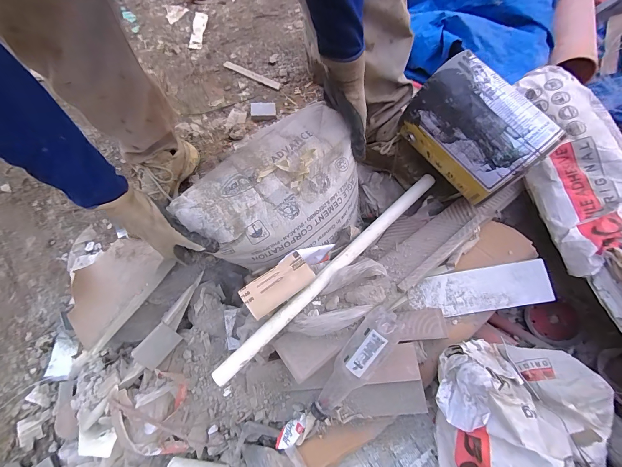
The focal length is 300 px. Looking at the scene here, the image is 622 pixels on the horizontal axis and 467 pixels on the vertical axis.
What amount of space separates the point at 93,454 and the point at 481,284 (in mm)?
716

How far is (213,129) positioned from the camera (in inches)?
35.63

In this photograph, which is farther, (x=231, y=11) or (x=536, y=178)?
(x=231, y=11)

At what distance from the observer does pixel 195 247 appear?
45.8cm

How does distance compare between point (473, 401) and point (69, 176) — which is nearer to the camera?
point (69, 176)

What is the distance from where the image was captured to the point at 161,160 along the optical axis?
71.7 centimetres

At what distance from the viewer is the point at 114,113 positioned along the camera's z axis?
0.582 metres

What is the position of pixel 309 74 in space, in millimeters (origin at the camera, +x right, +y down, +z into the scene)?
(-3, -518, 979)

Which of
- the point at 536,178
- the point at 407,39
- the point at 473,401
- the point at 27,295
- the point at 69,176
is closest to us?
the point at 69,176

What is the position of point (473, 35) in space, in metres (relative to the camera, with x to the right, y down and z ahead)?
(0.399, -0.485, 0.737)

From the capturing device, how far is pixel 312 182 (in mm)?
510

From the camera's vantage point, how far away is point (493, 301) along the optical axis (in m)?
0.516

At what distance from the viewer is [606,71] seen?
0.852 meters

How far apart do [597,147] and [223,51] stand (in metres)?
1.062

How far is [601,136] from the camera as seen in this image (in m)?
0.504

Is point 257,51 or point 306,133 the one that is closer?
point 306,133

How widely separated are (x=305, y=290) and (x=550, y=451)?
0.362m

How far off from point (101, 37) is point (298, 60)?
0.720 m

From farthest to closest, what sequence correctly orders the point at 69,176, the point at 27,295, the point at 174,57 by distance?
the point at 174,57, the point at 27,295, the point at 69,176

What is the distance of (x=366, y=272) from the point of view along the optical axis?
0.498 metres

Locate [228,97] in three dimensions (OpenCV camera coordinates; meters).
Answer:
(-0.264, -0.432, 0.958)

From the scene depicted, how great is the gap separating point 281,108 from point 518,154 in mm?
713

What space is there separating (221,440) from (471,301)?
0.500 meters
